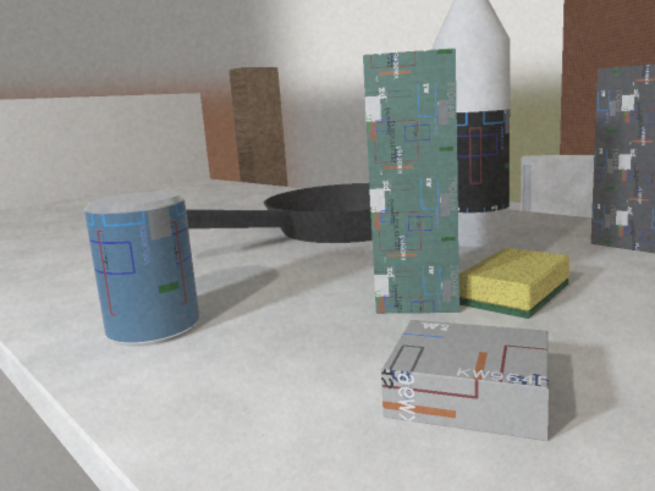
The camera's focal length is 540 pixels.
Need depth of the can at x=143, y=266 from the camera. Use millimeters.
Answer: 406 mm
From where the camera sits, does the sponge at x=515, y=281 lie nearer than the bottle at x=479, y=110? Return a boolean.
Answer: true
Does the camera see the box at x=469, y=378 at a greater distance than the spot at pixel x=504, y=266? Return a boolean.
Answer: false
Does the spot at pixel x=365, y=193 appear deeper in the image than the spot at pixel x=245, y=161? Return a boolean.
Answer: false
how far apart the spot at pixel x=479, y=139 and the can at x=143, y=266
Use millimeters.
Answer: 388 mm
What's the range from the camera to the spot at pixel x=423, y=243? Use millimeters.
Answer: 431 mm
Between the spot at pixel x=479, y=139 and the spot at pixel x=557, y=260, which is further from where the shot was taken?
Answer: the spot at pixel x=479, y=139
